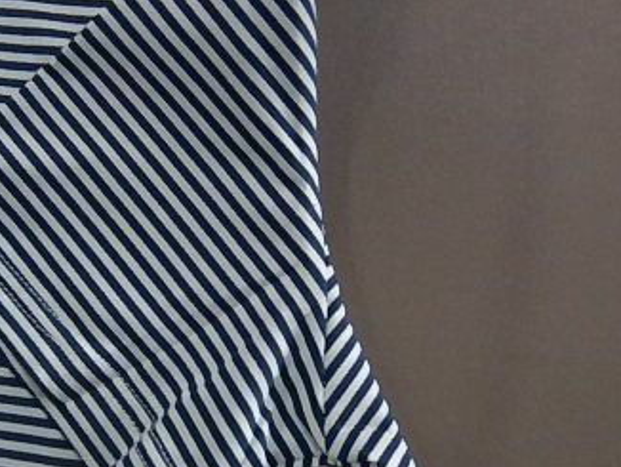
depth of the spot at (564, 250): 12 in
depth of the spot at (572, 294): 12 in
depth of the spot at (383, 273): 12 in
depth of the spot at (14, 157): 12 in
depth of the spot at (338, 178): 12 in
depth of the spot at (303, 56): 12 in
